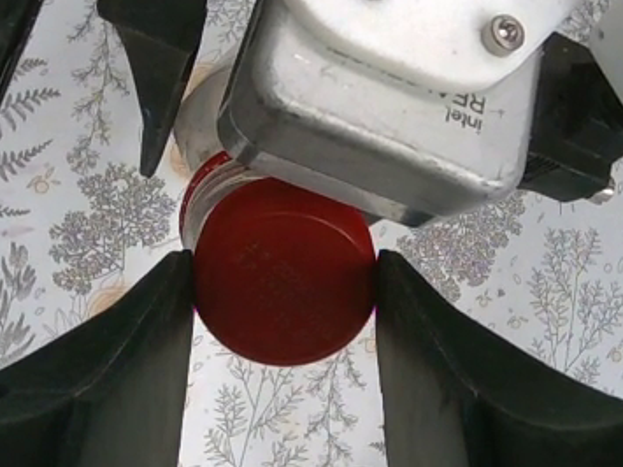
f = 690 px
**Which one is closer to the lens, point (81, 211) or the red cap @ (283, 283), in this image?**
the red cap @ (283, 283)

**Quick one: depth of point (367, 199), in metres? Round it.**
0.11 metres

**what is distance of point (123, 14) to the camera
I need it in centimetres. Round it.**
14 centimetres

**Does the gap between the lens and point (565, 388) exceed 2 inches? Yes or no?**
yes

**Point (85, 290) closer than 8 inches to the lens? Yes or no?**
no

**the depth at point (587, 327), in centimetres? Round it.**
49 centimetres

